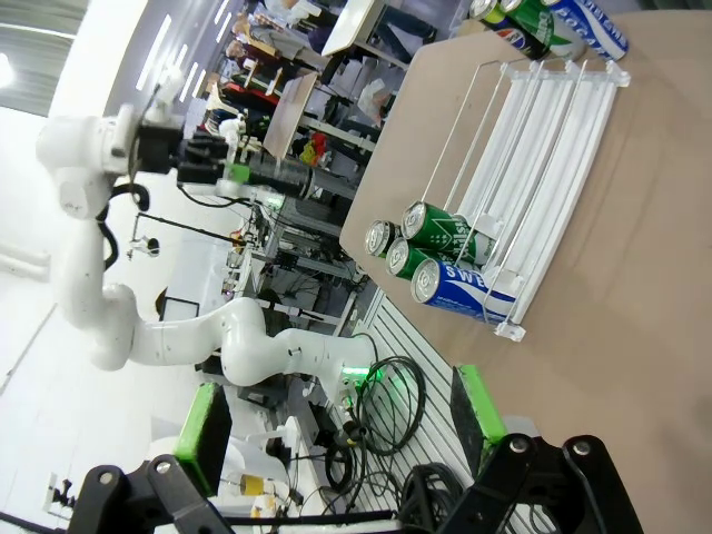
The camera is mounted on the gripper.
Query: how wide the blue Pocari Sweat can seen at (443, 286) is?
Result: 0.050 m
Query: Any idea how far the blue Pocari Sweat can seen at (443, 286) is from the can rack seen at (520, 199)?
Result: 0.202 m
